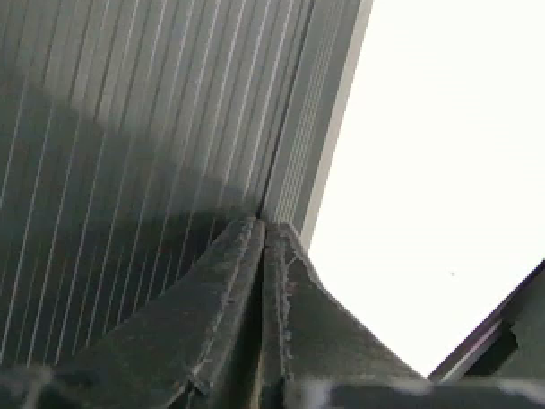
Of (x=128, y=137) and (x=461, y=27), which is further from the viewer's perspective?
(x=461, y=27)

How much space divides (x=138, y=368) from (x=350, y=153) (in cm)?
21.8

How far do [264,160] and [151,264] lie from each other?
0.029 metres

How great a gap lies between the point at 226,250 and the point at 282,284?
0.019 meters

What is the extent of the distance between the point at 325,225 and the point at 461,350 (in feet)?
0.394

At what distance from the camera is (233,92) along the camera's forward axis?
0.465 feet

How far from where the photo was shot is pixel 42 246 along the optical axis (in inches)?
5.15

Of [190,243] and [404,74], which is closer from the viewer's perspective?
[190,243]

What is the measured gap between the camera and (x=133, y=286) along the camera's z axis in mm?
143

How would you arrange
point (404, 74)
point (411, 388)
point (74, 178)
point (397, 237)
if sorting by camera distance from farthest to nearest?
point (397, 237)
point (404, 74)
point (74, 178)
point (411, 388)

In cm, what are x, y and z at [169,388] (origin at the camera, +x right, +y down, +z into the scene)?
(-0.9, 1.6, 7.1)

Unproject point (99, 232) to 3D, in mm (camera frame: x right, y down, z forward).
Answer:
(-30, 5, 136)

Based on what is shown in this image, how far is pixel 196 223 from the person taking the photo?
146 mm

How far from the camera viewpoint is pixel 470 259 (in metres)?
0.347

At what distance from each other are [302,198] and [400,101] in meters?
0.150

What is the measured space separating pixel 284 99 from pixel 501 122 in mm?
207

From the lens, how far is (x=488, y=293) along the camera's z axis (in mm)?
361

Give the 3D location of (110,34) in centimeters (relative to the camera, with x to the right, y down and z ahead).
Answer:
(-2.6, -2.8, 12.6)

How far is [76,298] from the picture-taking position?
137 mm

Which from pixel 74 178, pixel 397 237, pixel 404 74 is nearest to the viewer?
pixel 74 178

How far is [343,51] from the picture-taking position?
0.502 ft

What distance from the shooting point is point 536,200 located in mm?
360
